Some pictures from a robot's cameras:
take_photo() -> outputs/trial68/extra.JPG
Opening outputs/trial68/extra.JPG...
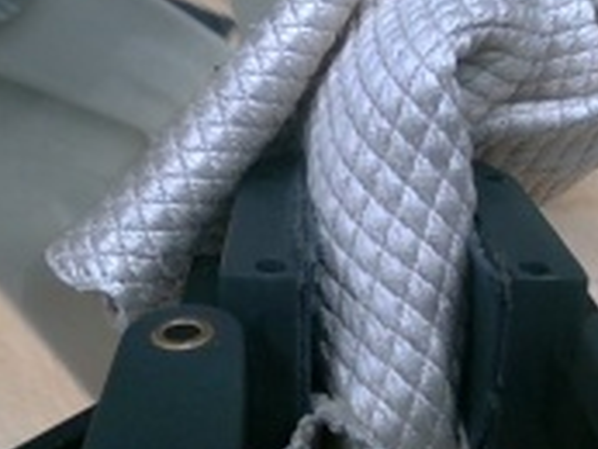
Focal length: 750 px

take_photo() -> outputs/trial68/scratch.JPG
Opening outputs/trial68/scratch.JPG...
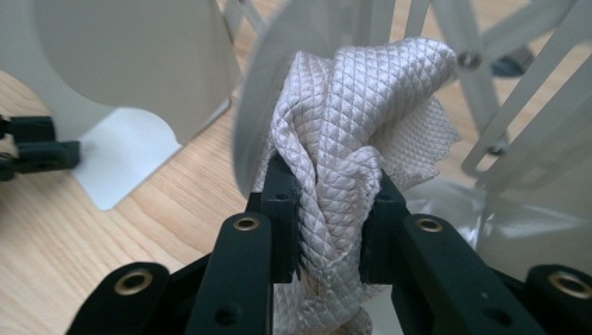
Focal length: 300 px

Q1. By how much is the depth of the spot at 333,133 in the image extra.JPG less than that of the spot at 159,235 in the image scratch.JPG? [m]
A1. 0.126 m

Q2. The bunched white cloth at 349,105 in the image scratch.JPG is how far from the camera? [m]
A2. 0.083 m

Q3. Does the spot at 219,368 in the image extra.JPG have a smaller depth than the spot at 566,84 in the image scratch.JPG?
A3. yes

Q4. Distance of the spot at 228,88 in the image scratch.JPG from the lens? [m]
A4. 0.248 m

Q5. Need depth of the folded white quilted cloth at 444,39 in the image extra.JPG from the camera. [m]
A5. 0.085 m

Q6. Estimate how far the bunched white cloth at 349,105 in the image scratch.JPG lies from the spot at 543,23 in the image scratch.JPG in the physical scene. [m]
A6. 0.099 m

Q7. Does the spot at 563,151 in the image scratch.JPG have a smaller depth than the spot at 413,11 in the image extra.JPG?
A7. no

